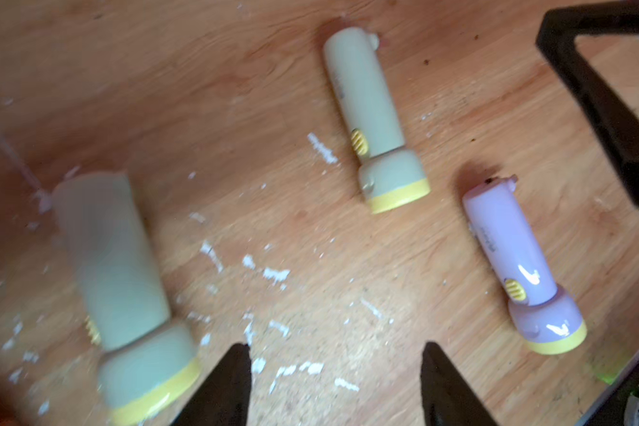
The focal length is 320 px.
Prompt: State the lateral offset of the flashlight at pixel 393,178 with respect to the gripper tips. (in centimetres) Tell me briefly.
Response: Roughly 3.9 centimetres right for the flashlight at pixel 393,178.

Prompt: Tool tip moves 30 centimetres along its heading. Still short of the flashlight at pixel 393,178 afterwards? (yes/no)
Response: no

